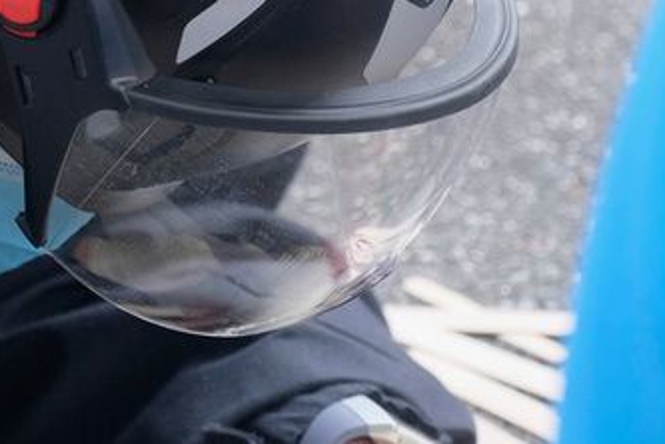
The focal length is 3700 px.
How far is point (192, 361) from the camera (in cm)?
153.8
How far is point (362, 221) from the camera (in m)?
1.381
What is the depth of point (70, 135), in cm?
131.4
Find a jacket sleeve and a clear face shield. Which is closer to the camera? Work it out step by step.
Jacket sleeve: at (128, 423), depth ≈ 153.6 cm
Clear face shield: at (272, 189), depth ≈ 136.1 cm
Comparison: 136.1 < 153.6
Closer: clear face shield
